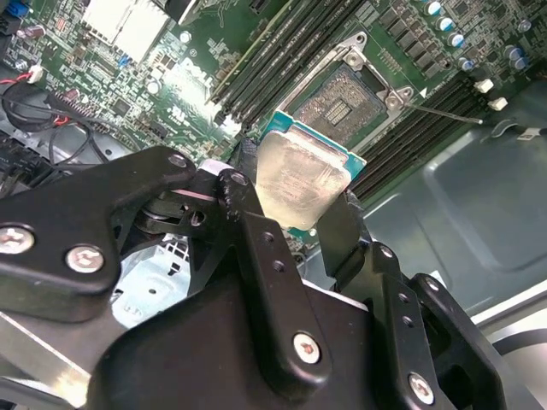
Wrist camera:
(1) Of the two, the cpu located at (299, 175) and pixel (185, 311), which is closest to the camera? Reply in plain English.
Solution: It looks like pixel (185, 311) is nearer.
(2) Of the two, the thin metal lever located at (444, 112) and pixel (255, 230), which is closest to the camera? Reply in plain English.
Solution: It looks like pixel (255, 230) is nearer.
(3) Of the two, pixel (438, 92) and pixel (332, 182), which is closest to the camera? Reply in plain English.
Solution: It looks like pixel (332, 182) is nearer.
(4) Of the two, pixel (210, 142) and pixel (214, 173), which is closest to the camera? Reply in plain English.
Solution: It looks like pixel (214, 173) is nearer.
